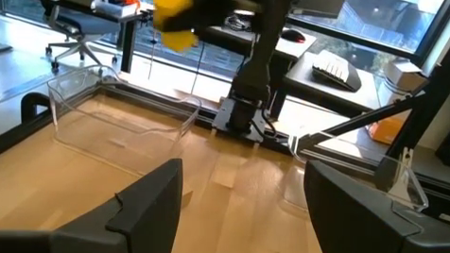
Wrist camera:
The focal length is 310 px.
| the yellow block located at 174,1 alignment move from the gripper axis | 2 inches to the left, then 3 inches up |
| forward gap from the fingertips along the approach axis to the yellow block located at 174,1 | 11 inches |
